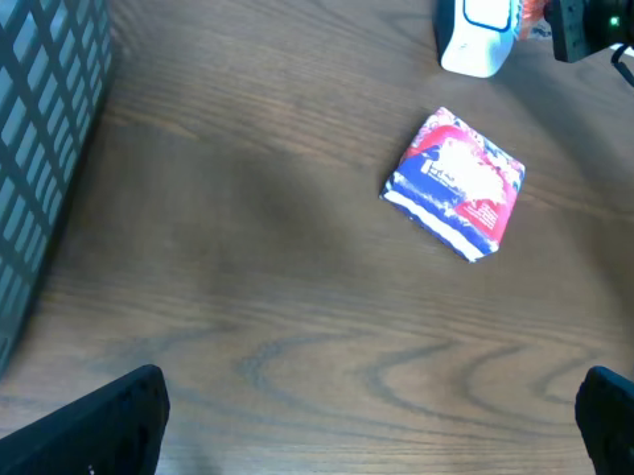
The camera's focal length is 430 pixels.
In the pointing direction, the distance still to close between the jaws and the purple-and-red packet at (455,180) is 37 centimetres.
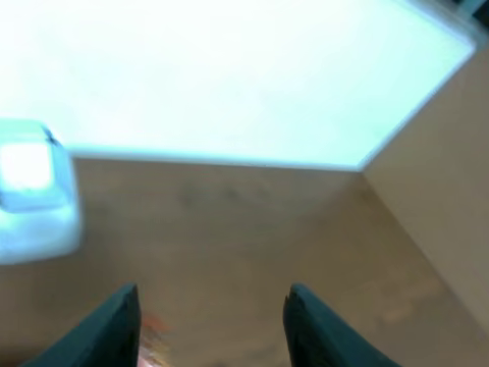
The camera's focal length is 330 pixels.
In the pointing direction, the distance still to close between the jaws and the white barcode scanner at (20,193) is 22 centimetres.
